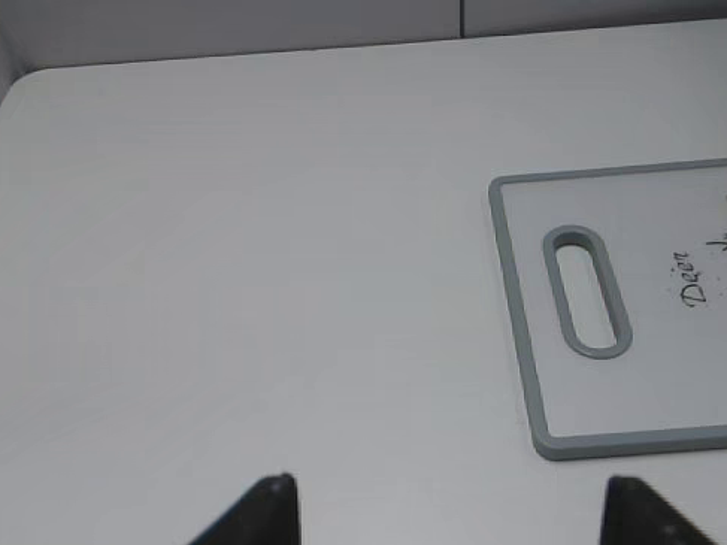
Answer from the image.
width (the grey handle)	40 mm
